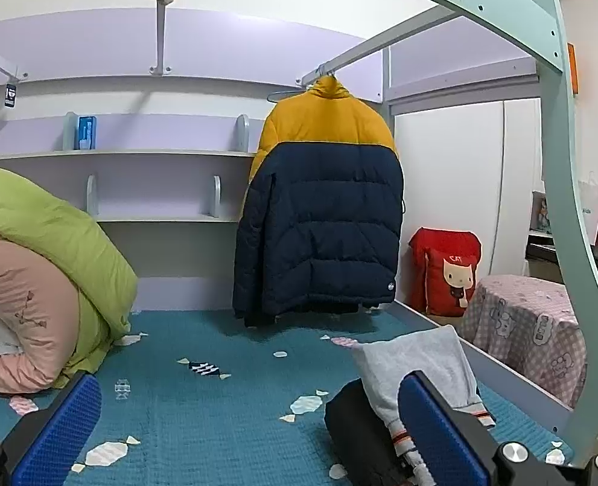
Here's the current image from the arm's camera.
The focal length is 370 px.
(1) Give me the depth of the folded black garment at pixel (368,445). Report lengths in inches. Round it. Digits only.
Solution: 23
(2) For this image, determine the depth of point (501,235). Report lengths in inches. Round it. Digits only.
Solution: 81
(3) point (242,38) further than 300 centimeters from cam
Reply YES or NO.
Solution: NO
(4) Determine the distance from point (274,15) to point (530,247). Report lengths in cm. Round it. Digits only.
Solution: 179
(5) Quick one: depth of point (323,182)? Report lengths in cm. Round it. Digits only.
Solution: 121
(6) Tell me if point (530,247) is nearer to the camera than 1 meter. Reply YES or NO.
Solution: NO
